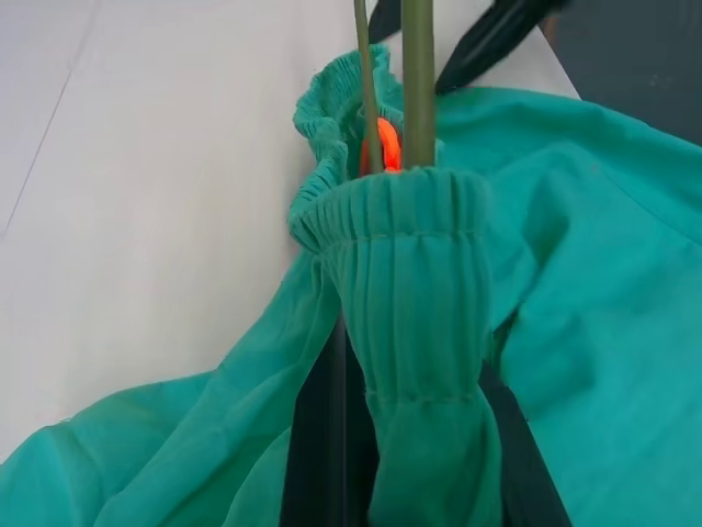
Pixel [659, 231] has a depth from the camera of 7 in.
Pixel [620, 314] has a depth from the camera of 6 in.
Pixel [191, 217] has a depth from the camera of 10 in.
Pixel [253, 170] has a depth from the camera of 11 in.
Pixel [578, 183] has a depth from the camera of 8 in.
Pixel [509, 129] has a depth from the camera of 9 in.
